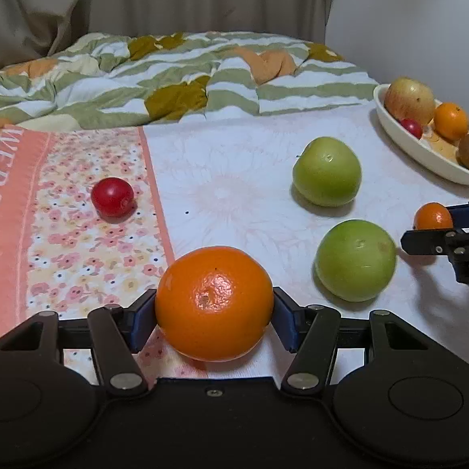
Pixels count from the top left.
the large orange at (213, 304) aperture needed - 5 centimetres
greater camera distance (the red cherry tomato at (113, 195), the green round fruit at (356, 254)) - the red cherry tomato
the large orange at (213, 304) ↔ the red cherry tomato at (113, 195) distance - 12 centimetres
